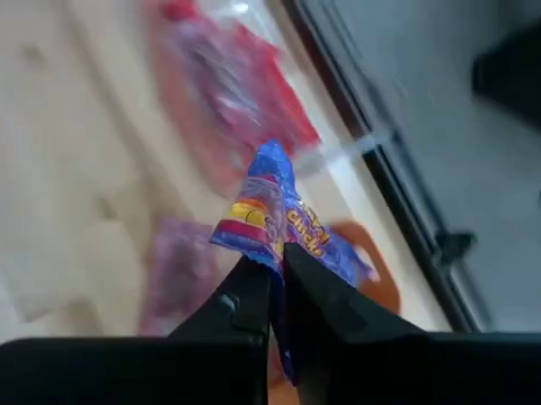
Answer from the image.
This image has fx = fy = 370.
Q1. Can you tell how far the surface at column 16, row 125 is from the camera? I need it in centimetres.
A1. That's 27.0 centimetres.

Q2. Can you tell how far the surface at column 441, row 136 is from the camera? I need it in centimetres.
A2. That's 187.3 centimetres.

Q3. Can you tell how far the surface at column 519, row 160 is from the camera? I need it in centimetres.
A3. That's 212.8 centimetres.

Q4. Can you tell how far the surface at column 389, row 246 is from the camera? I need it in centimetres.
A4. That's 41.7 centimetres.

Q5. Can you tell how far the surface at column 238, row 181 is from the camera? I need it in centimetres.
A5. That's 33.8 centimetres.

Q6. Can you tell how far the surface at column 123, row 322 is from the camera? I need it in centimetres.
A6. That's 27.4 centimetres.

